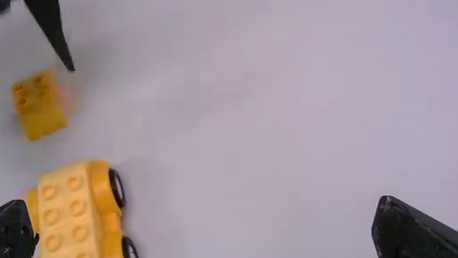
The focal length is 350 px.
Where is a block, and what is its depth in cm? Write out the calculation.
Location: (39, 102)
Endpoints: (29, 78), (53, 132)
Apparent size = sqrt((53 - 29)**2 + (132 - 78)**2) = 59 px
Physical size ~ 5.1 cm
Distance from the camera = focal length * physical size / apparent size = 350 * 5.1 / 59 = 30.3 cm
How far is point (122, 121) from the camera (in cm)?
29.2
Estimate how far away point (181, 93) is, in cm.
30.3
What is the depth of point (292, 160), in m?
0.259
